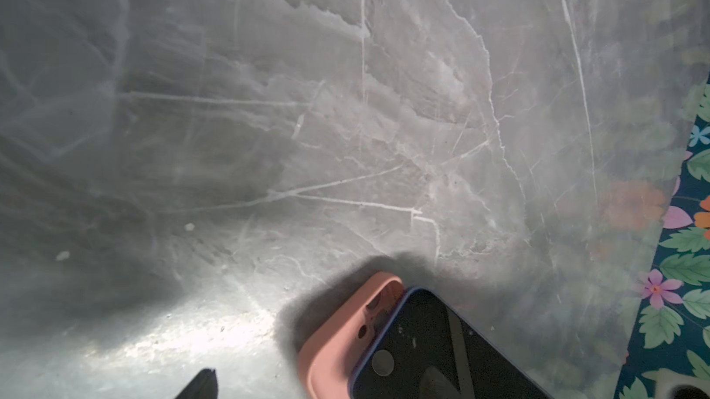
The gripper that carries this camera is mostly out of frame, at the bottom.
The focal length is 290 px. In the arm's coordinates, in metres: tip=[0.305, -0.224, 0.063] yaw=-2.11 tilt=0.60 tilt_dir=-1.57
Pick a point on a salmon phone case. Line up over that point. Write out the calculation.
Salmon phone case: at (334, 349)
Where the gripper would land: (262, 316)
Error right in the picture ≈ 0.033 m
Error up in the picture ≈ -0.021 m
Picture right, in the arm's axes = (cos(yaw), sin(yaw)) = (cos(-2.11), sin(-2.11)) = (-0.513, -0.858)
Picture up, in the arm's axes = (-sin(yaw), cos(yaw)) = (0.858, -0.513)
Move = error right × picture right + error up × picture up = 0.033 × (-0.513, -0.858) + (-0.021) × (0.858, -0.513) = (-0.035, -0.018) m
Goal = tip + move = (0.305, -0.224) + (-0.035, -0.018) = (0.270, -0.242) m
Distance to move = √((-0.035)² + (-0.018)²) = 0.039 m
Already lined up (within 0.02 m)? 0.039 ≥ 0.02, so no
